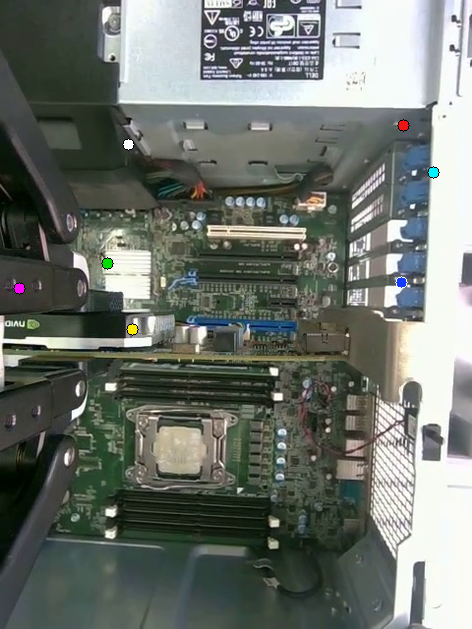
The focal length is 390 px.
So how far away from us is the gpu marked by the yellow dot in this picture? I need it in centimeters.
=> 12.8 centimeters
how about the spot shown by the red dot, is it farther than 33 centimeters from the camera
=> Nope
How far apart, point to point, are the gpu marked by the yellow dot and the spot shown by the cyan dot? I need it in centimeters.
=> 16.9 centimeters
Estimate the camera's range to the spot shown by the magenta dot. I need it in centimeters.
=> 7.6 centimeters
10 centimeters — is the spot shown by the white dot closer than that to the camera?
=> Nope
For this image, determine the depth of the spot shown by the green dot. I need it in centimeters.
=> 35.1 centimeters
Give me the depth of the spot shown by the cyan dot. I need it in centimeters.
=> 19.4 centimeters
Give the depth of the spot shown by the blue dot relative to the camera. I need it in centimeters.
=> 23.7 centimeters
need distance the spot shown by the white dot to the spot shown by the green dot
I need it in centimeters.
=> 13.8 centimeters
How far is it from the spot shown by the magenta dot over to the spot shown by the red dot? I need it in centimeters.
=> 22.2 centimeters
